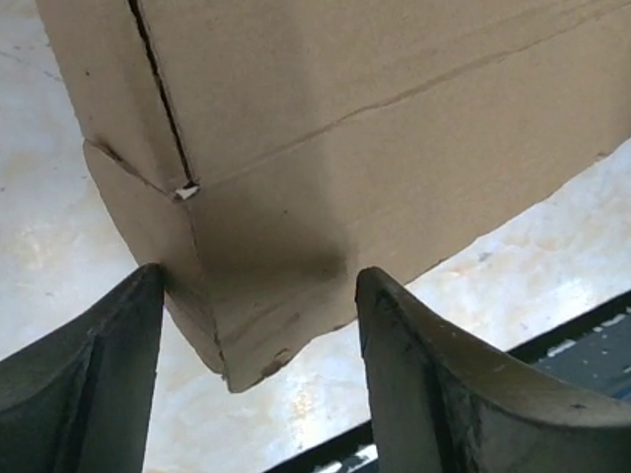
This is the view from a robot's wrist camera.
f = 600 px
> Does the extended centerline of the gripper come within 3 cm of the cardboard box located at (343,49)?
no
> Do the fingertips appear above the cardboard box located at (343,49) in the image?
no
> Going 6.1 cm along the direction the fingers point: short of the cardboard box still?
no
